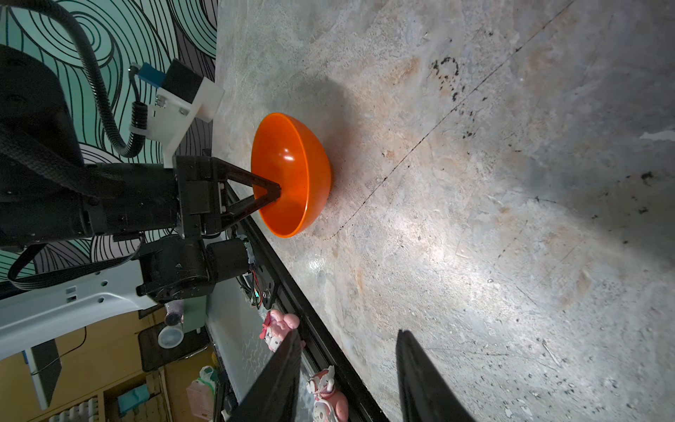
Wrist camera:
What distance separates the orange bowl at pixel (292,182) from the camera in centimetres? Number only.
28

Is it the case that the spot at (306,210) is closer to the camera than the spot at (266,243)? (yes/no)
Yes

Work out whether the spot at (471,169) or the spot at (141,26) is the more distant one.
spot at (141,26)

Depth reading at the spot at (458,375) in centimetres? Number only.
18

Is the spot at (347,119) nearer than 30 centimetres to the camera or not? (yes/no)
Yes

The spot at (524,243) to the orange bowl at pixel (292,182), how far in centimetres? Number only.
22

what depth is the spot at (524,243) at
Give it in centimetres. Number only.
14

